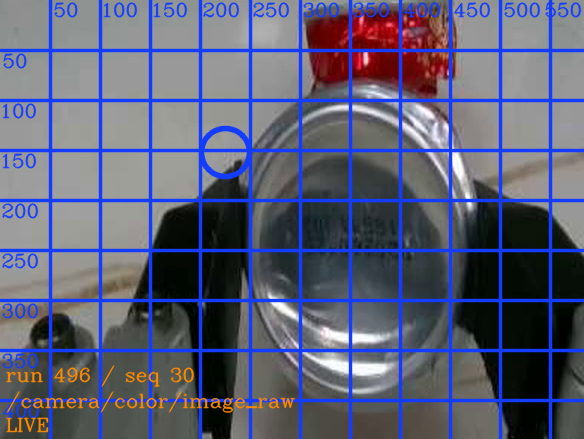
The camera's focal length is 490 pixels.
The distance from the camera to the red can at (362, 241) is 11.7 cm.
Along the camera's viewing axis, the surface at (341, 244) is 11.8 cm out.
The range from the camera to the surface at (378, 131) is 11.5 cm.
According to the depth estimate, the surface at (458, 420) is 13.0 cm from the camera.
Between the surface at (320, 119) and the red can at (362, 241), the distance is 2.4 cm.
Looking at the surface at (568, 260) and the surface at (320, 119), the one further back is the surface at (320, 119).
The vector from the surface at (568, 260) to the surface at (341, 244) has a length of 4.8 cm.
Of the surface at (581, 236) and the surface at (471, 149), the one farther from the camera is the surface at (471, 149).
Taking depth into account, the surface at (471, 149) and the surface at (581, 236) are 4.7 cm apart.
